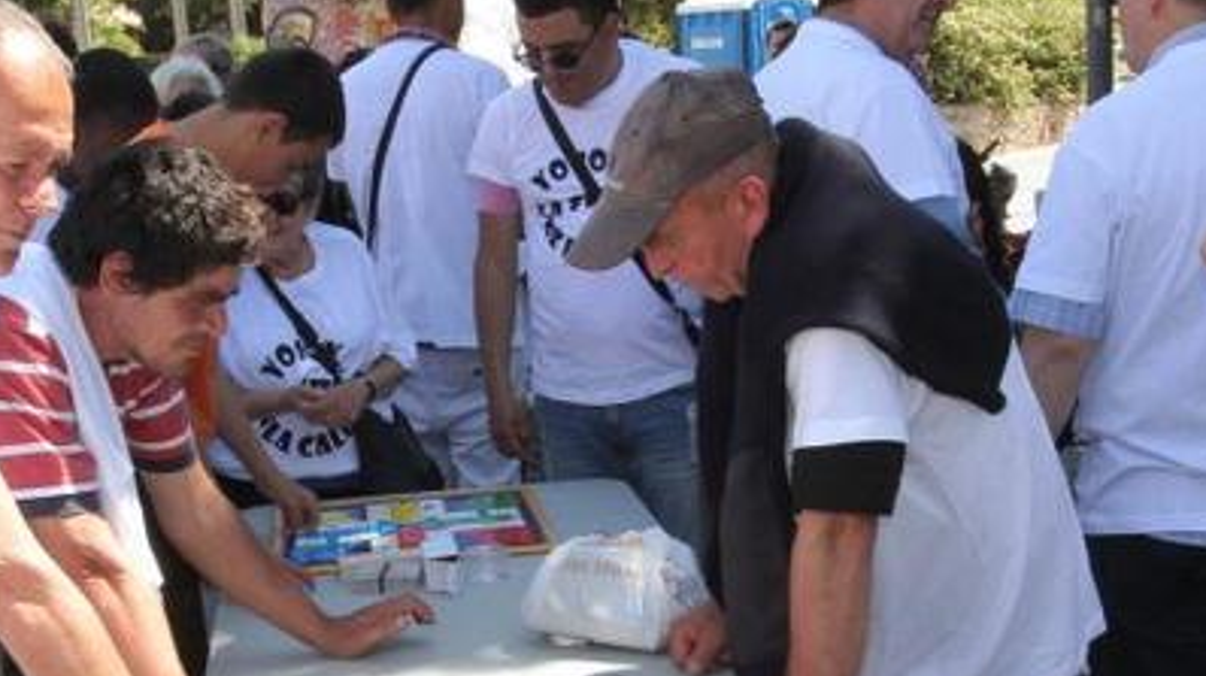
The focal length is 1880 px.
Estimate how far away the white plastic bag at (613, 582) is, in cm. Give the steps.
Endpoints: (523, 594), (705, 593)
Physical size ≈ 26.9 cm
Size in pixels = sqrt((705 - 523)^2 + (594 - 593)^2) = 182 px
Depth = focal length * physical size / size in pixels = 1880 * 26.9 / 182 = 277.9 cm
